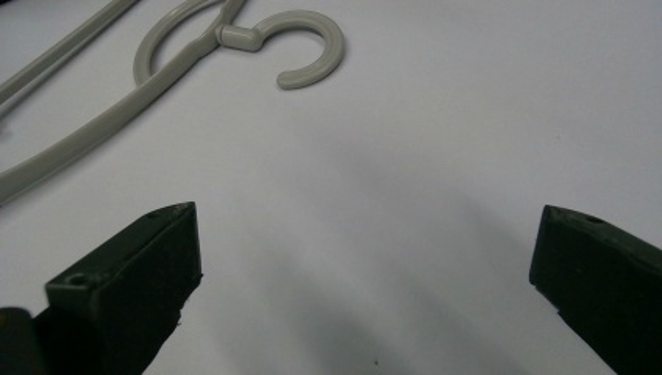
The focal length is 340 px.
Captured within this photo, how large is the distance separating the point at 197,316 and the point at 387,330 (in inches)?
2.94

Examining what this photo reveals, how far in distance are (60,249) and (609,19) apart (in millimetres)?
328

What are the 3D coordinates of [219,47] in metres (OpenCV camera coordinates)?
(-0.074, -0.093, 0.225)

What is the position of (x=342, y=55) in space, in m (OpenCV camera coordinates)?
(0.008, -0.081, 0.209)

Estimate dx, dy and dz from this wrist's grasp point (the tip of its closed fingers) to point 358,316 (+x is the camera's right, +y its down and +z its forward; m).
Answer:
(0.002, 0.043, 0.017)

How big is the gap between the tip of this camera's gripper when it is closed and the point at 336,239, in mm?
38

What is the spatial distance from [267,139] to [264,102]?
2.8 centimetres

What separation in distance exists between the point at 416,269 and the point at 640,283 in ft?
0.26

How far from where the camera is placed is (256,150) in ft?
0.58

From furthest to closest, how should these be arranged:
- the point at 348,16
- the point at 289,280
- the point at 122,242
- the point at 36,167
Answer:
the point at 348,16
the point at 36,167
the point at 289,280
the point at 122,242

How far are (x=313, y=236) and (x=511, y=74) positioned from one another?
14.5 cm

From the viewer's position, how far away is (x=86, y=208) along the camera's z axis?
0.17 m

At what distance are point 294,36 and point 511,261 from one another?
0.18 metres

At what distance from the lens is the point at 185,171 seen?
17.3 centimetres

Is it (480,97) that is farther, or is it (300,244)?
(480,97)

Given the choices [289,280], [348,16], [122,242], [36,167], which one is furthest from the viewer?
[348,16]

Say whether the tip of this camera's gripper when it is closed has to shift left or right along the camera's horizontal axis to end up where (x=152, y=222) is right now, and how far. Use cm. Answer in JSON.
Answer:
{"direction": "left", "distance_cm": 4.9}

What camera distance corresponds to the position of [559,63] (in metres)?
0.19

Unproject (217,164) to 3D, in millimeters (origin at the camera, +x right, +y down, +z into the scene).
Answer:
(-58, -11, 174)

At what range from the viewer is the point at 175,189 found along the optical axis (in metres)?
0.17

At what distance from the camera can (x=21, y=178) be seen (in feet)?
0.55

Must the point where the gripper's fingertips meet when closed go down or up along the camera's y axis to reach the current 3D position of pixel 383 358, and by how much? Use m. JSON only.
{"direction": "down", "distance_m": 0.055}

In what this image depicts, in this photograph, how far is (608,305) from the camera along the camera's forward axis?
6.9cm

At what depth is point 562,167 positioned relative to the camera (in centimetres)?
15.6

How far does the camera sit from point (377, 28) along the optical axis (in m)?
0.22

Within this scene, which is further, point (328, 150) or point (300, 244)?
point (328, 150)
